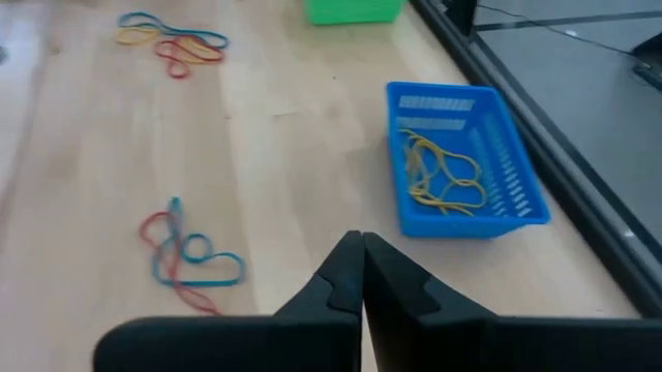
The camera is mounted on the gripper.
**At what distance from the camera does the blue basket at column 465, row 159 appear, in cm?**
around 35 centimetres

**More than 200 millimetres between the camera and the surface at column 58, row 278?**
yes

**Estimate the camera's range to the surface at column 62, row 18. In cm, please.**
around 43 centimetres

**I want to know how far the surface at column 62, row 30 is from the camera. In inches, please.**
around 16 inches

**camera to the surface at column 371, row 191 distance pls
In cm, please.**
around 32 centimetres

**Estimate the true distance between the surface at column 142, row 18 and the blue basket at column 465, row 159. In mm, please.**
around 450 millimetres

